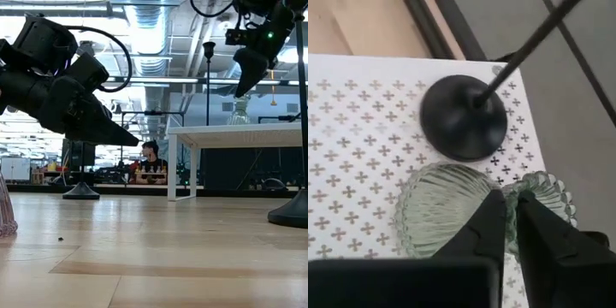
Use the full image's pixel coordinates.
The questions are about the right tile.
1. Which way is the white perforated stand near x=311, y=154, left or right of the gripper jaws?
Left.
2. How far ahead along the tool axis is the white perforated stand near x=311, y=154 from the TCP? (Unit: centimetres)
6.2cm.
